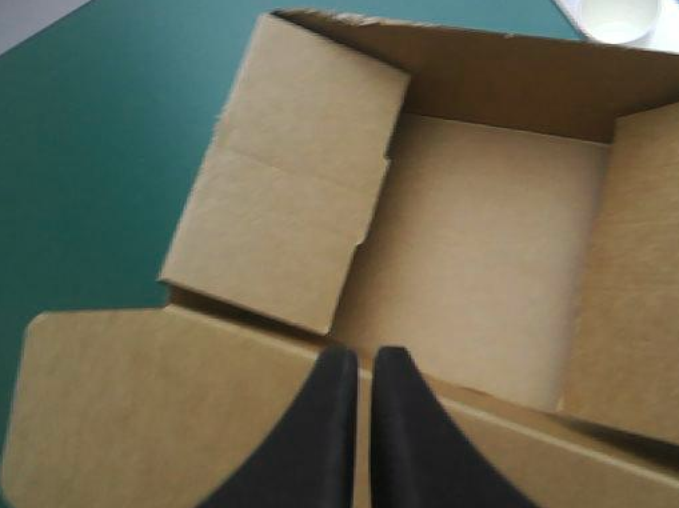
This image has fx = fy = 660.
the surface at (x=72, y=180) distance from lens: 56cm
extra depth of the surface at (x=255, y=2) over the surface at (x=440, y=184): 13cm
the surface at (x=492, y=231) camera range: 41cm
